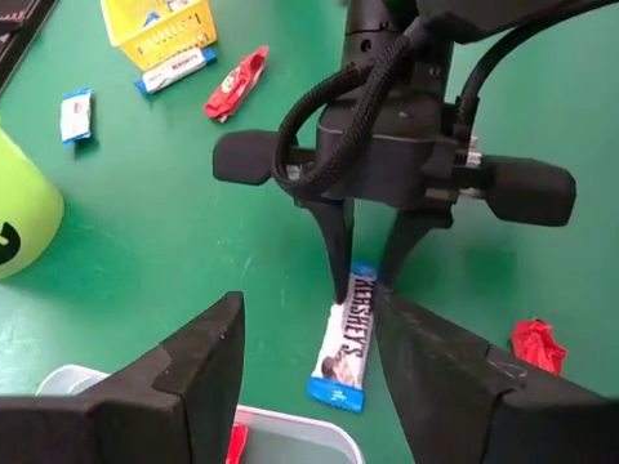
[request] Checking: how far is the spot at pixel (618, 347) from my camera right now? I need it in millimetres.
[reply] It's roughly 241mm from the lens.
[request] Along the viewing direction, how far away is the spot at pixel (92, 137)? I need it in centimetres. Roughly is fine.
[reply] 44cm.
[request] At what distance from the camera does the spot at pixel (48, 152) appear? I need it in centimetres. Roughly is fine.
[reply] Looks like 44cm.
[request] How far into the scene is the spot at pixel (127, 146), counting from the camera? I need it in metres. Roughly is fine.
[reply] Depth: 0.42m.
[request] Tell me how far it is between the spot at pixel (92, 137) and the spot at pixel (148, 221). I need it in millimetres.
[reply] Estimated: 155mm.
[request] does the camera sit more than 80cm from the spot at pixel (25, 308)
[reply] No.
